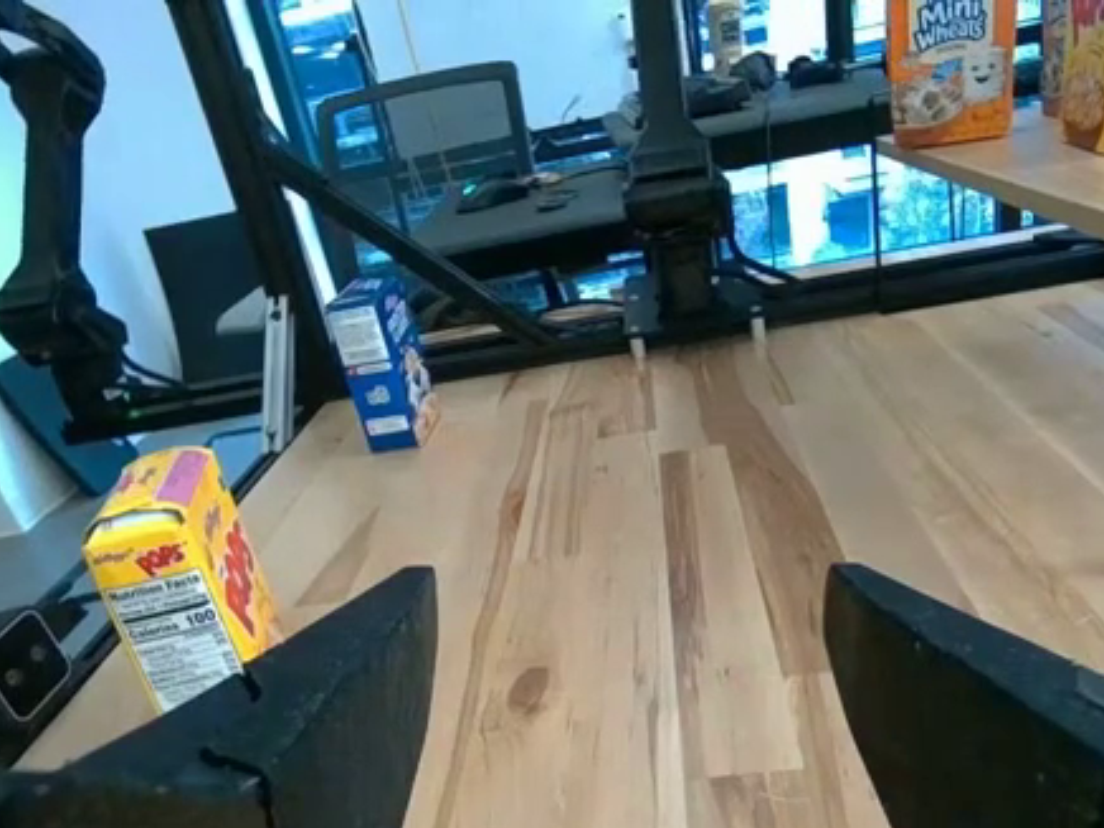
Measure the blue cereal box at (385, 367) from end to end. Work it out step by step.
True span ≈ 13.4 cm
Opposite edges: (355, 279), (413, 447)
Span in pixels = √((413 − 355)² + (447 − 279)²) = 178 px
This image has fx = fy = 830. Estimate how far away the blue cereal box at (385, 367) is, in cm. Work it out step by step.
Depth = focal length × true span / span in pixels = 830 × 13.4 / 178 = 62.5 cm
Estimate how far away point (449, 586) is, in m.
0.457
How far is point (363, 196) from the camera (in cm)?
182.0
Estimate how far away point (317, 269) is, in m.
0.773
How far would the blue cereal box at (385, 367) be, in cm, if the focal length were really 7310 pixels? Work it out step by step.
Depth = focal length × true span / span in pixels = 7310 × 13.4 / 178 = 550.3 cm
